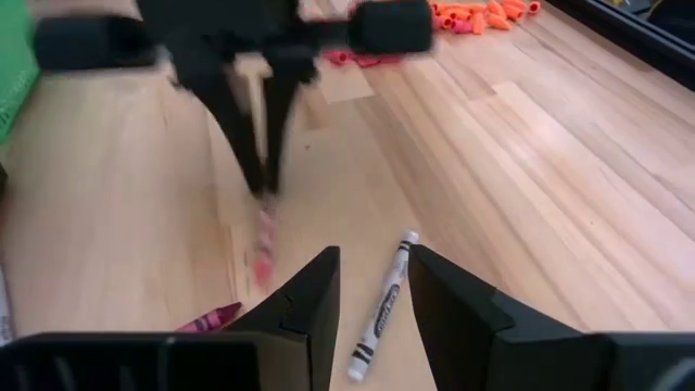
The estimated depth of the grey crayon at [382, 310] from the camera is 17.5 centimeters.
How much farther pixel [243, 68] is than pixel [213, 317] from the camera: 14.0 centimeters.
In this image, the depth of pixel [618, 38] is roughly 33.7 centimeters.
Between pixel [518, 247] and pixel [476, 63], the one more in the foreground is pixel [518, 247].
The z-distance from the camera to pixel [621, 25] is 33.4 centimeters.
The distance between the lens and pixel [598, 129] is 26.2 centimeters.
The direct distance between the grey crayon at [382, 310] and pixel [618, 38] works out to 36.1 centimeters.
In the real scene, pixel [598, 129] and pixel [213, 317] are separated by 29.1 centimeters, point to point.
